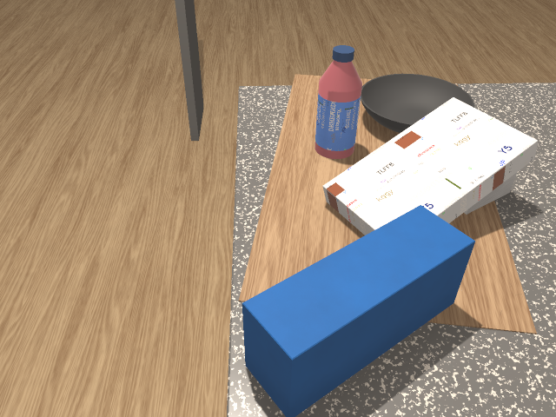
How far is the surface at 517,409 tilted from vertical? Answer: Approximately 90 degrees.
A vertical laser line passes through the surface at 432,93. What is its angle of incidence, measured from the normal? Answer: Approximately 46 degrees.
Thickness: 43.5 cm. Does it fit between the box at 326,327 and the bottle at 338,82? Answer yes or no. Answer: No.
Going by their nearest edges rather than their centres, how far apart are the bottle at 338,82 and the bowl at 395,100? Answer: Approximately 4.0 cm.
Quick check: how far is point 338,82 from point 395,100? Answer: Approximately 24.3 cm.
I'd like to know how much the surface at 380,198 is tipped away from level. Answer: Approximately 16 degrees.
